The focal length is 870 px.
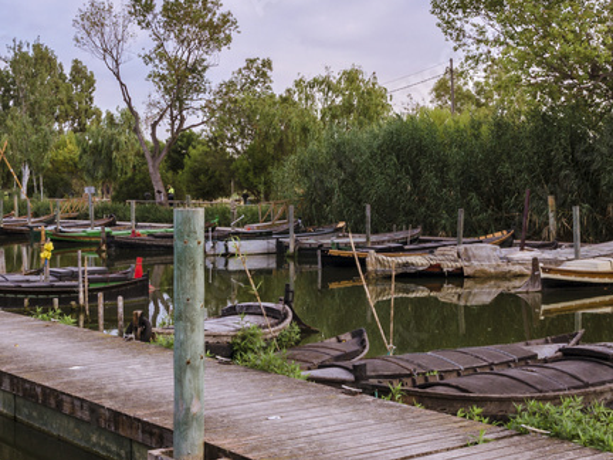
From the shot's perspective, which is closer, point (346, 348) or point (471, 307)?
point (346, 348)

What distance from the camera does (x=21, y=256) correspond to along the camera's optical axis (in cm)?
3138

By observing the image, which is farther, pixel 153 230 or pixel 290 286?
pixel 153 230

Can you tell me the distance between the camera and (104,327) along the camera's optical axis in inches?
608

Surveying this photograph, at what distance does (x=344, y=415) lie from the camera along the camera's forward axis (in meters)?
6.99

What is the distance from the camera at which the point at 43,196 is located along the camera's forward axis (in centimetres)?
4682

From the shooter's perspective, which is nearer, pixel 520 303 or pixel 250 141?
pixel 520 303

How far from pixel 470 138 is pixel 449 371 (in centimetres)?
2360

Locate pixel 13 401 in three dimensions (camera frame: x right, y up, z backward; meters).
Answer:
(-2.90, -1.69, -8.56)

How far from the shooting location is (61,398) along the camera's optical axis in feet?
25.1

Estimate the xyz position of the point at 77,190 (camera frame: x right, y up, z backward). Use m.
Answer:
(-13.24, 2.25, -49.20)

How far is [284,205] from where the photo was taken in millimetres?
36879

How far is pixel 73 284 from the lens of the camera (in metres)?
16.5

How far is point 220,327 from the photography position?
10961 millimetres

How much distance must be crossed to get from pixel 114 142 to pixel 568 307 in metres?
30.7

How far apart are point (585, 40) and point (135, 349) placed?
2146 centimetres

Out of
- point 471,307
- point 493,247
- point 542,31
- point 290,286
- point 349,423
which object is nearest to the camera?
point 349,423

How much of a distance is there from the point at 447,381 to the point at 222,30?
35.6 meters

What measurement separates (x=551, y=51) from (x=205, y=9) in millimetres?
19195

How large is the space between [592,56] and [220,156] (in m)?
21.9

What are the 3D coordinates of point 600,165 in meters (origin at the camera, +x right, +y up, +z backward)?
(9.08, 2.06, -27.77)

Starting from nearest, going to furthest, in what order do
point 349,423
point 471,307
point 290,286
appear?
point 349,423, point 290,286, point 471,307

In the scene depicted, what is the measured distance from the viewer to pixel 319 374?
841 cm
